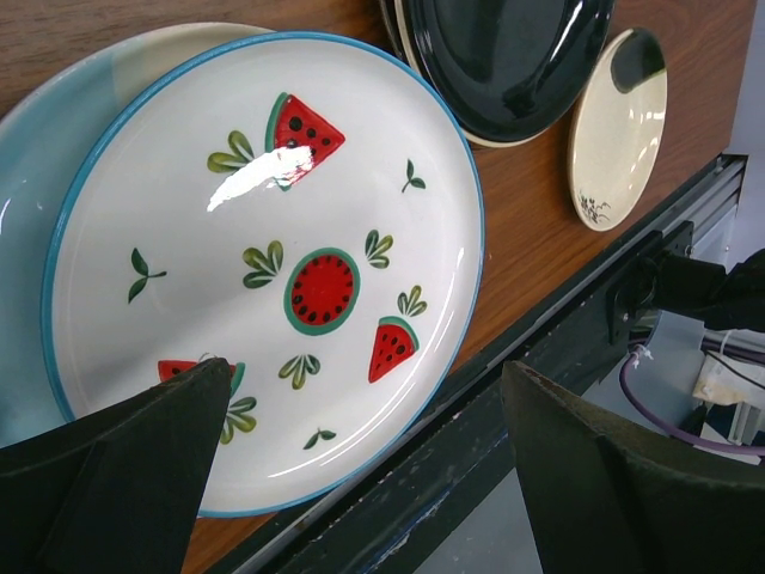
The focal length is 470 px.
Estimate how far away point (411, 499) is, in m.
0.34
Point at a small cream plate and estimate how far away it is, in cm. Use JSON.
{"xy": [616, 126], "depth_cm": 38.2}
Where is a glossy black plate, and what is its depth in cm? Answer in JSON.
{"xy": [514, 60], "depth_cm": 24.6}
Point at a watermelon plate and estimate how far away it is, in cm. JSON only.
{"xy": [303, 267], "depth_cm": 20.3}
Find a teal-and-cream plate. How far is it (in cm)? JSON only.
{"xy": [36, 179], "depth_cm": 13.9}
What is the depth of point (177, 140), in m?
0.15
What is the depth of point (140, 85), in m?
0.15
